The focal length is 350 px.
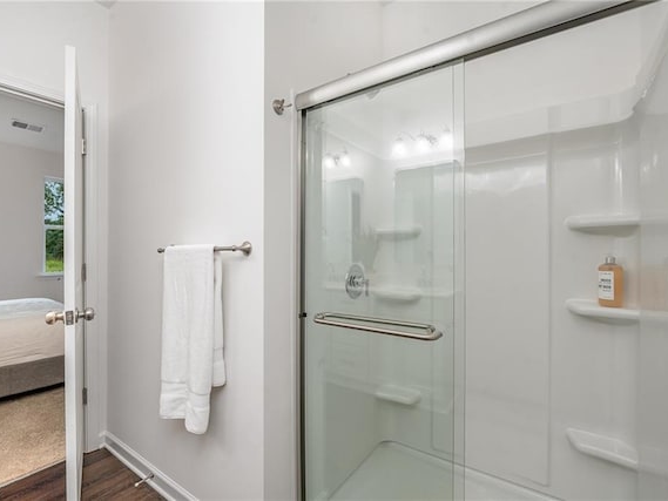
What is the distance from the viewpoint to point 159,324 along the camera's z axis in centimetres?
169

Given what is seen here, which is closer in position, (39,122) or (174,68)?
(174,68)

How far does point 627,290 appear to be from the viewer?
143 cm

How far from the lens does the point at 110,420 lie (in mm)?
2026

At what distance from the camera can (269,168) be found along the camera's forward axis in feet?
4.25

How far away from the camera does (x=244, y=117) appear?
1326 mm

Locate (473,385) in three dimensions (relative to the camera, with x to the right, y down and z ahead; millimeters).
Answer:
(692, 670, 1776)

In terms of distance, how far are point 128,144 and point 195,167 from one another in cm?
69

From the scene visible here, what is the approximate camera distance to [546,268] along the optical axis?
1.59 meters

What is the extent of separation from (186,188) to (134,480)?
4.84ft

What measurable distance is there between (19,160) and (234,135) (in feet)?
16.6

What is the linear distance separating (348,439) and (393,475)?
0.22m

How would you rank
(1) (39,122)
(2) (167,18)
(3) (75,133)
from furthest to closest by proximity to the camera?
1. (1) (39,122)
2. (2) (167,18)
3. (3) (75,133)

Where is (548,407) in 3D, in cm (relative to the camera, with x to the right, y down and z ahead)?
(95, 70, 160)

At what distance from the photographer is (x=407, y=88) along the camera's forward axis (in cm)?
121

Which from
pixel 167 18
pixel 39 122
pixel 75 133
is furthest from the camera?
pixel 39 122

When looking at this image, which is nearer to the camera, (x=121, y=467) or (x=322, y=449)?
(x=322, y=449)

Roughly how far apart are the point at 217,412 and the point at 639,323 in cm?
169

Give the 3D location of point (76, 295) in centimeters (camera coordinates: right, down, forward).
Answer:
(-106, 18, 144)

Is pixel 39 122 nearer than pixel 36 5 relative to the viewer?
No

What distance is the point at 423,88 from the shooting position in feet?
3.86

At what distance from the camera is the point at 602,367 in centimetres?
148

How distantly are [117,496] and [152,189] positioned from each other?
146 cm
